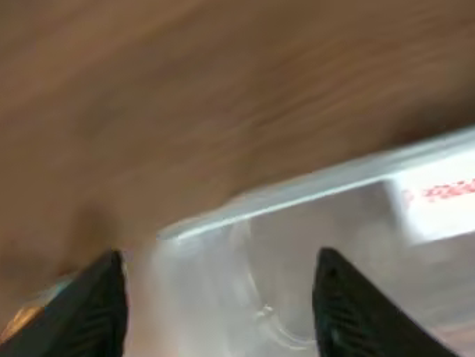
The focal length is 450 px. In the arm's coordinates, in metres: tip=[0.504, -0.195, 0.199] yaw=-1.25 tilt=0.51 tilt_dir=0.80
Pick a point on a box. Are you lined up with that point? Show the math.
Box: at (474, 195)
Where the gripper would land: (302, 164)
Offset right in the image ≈ 0.094 m
Offset up in the image ≈ -0.010 m
Image right, in the arm's axes = (cos(yaw), sin(yaw)) = (cos(-1.25), sin(-1.25)) = (0.315, -0.949)
Image up, in the arm's axes = (-sin(yaw), cos(yaw)) = (0.949, 0.315)
Move = offset right × image right + offset up × image up = 0.094 × (0.315, -0.949) + (-0.010) × (0.949, 0.315) = (0.020, -0.092) m
New position = tip + move = (0.504, -0.195) + (0.020, -0.092) = (0.524, -0.287) m
Length of the move = √(0.020² + (-0.092)²) = 0.094 m
Lined up (within 0.02 m)? 0.094 ≥ 0.02, so no
